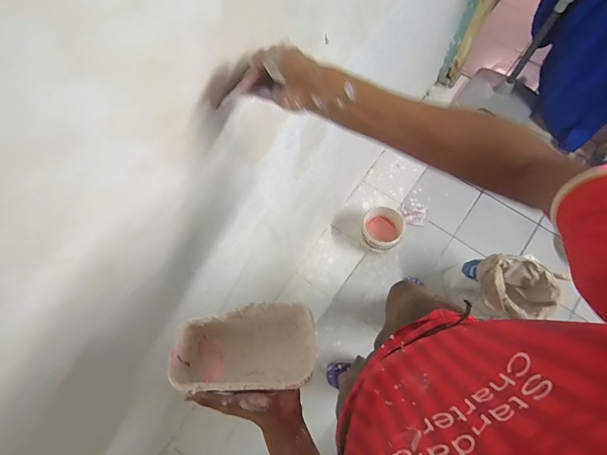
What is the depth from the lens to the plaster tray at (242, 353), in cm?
46.9
